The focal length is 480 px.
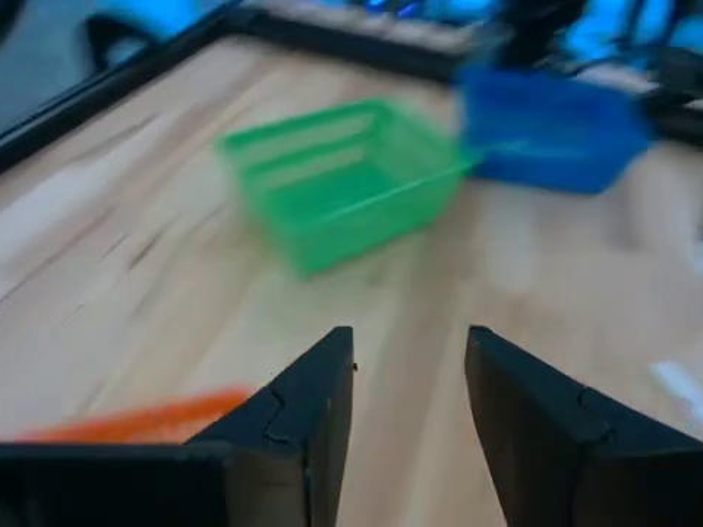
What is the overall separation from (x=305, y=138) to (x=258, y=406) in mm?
322

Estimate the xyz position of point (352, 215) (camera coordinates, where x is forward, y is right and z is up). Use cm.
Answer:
(29.5, 0.1, 2.9)

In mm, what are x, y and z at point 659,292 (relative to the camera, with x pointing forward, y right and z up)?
(333, 223, -21)

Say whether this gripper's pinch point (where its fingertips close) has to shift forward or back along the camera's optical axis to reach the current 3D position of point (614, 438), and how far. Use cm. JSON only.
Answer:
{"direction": "back", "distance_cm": 5.1}

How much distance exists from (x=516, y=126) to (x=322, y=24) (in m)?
0.351

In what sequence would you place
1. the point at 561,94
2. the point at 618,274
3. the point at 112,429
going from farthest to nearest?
the point at 561,94
the point at 618,274
the point at 112,429

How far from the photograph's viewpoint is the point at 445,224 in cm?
37.0

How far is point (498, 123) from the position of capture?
383 mm

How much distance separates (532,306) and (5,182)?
0.399 m

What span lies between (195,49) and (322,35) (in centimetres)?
15.3

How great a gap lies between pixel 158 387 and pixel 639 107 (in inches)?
20.89

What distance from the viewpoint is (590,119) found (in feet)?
1.502

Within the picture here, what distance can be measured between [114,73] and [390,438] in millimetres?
441

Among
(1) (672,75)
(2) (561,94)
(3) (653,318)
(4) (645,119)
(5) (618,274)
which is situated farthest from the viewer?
(4) (645,119)

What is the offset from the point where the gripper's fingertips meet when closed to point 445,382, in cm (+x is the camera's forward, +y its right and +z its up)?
(16.0, 4.0, -4.8)

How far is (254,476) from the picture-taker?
0.135 ft

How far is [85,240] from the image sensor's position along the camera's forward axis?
0.329 m

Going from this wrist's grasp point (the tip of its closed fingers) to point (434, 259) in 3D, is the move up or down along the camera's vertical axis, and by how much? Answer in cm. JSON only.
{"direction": "up", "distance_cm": 2.3}

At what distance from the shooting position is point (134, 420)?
7.24 inches

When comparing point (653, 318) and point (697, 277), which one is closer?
point (653, 318)

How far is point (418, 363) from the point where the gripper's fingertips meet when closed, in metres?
0.174

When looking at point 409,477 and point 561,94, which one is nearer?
point 409,477

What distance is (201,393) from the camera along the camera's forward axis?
0.836 ft

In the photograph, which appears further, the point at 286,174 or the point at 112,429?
the point at 286,174

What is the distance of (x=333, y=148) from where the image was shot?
1.270 feet

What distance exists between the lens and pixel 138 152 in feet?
1.338

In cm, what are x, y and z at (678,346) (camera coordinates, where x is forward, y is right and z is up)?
(29.9, 21.4, -5.4)
